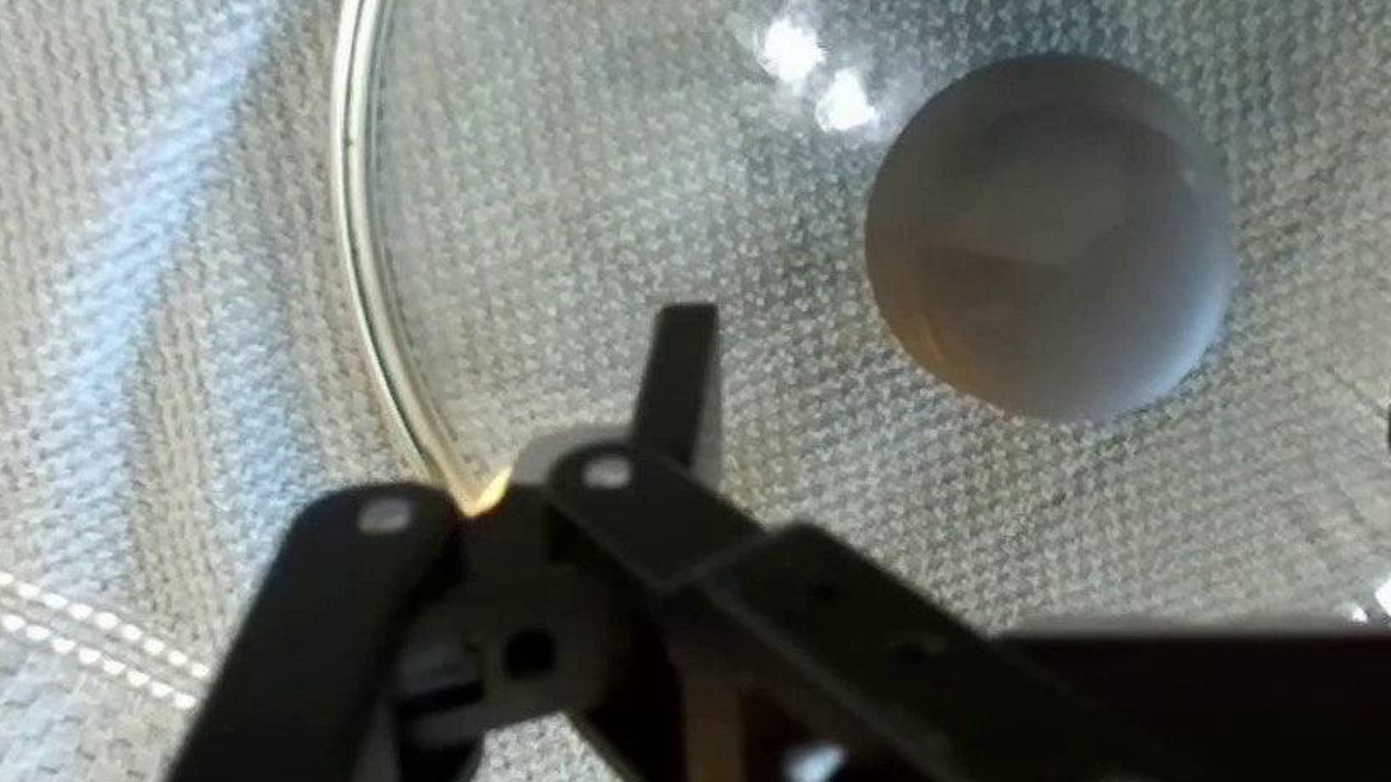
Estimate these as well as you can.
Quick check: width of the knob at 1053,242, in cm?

approximately 5.9 cm

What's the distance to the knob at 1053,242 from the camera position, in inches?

approximately 7.7 in

